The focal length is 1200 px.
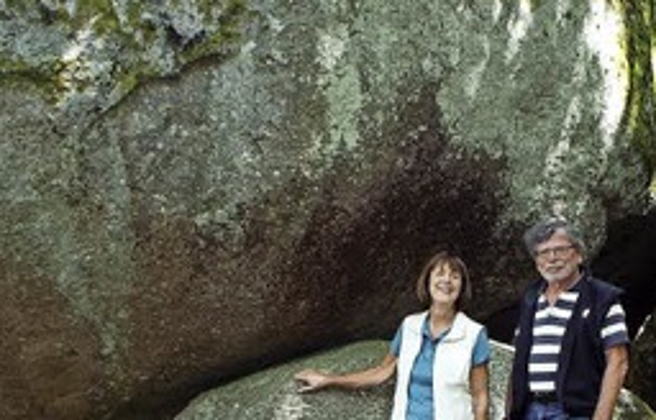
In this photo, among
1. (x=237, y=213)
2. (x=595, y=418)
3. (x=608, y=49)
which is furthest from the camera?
(x=608, y=49)

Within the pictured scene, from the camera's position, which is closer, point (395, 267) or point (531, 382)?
point (531, 382)

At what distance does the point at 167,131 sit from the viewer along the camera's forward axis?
6328mm

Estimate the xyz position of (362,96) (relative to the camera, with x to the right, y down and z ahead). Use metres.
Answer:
(0.19, -0.63, 6.59)

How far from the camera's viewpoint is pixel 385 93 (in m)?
6.64

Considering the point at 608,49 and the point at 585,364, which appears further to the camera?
the point at 608,49

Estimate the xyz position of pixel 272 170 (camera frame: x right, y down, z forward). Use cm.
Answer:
(-30, -22, 647)

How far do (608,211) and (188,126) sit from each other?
294 centimetres

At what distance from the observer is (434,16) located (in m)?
6.79

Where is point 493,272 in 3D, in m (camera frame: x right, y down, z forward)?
(1.01, 0.38, 7.45)

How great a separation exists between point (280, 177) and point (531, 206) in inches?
67.2

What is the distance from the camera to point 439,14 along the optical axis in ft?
22.3

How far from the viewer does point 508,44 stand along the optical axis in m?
7.05

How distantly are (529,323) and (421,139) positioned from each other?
56.2 inches

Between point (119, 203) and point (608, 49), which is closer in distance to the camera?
point (119, 203)

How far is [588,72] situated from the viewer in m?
7.48

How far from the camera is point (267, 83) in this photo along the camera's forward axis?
253 inches

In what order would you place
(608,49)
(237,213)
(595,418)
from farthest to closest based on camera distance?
1. (608,49)
2. (237,213)
3. (595,418)

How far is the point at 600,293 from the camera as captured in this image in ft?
18.5

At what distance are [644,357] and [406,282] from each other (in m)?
2.85

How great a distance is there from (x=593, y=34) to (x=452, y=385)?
110 inches

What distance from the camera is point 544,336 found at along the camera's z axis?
5.69 m

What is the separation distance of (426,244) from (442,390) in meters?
1.45
